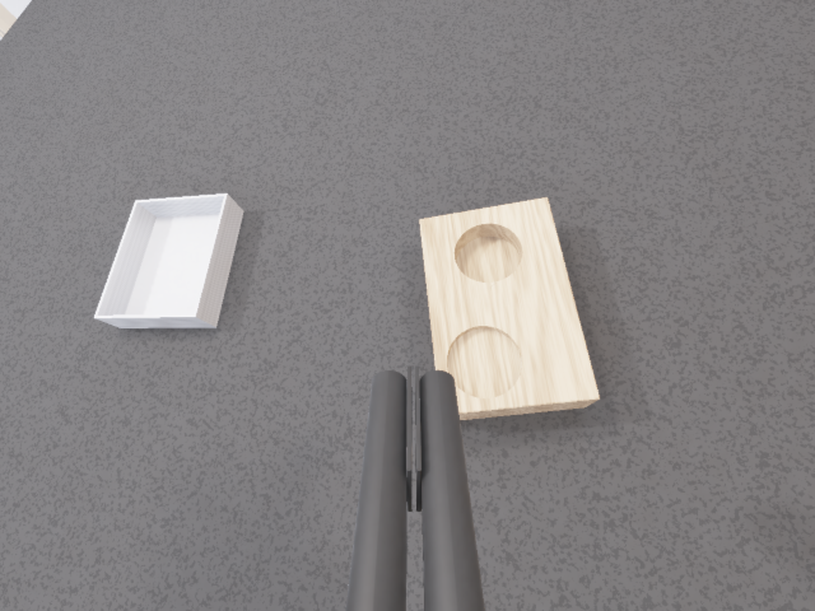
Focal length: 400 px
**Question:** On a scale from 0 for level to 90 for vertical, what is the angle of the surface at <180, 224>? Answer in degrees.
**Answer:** 0 deg

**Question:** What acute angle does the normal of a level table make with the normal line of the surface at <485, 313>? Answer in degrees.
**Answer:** 0 deg

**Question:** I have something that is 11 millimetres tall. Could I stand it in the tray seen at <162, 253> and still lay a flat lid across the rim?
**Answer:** yep

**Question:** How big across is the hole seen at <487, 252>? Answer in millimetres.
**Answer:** 36 millimetres

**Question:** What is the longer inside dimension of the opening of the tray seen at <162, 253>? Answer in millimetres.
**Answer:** 88 millimetres

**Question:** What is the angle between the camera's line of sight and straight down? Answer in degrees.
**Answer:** 24 deg

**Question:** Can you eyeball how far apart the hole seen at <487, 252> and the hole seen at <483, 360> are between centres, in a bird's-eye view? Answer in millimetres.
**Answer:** 60 millimetres

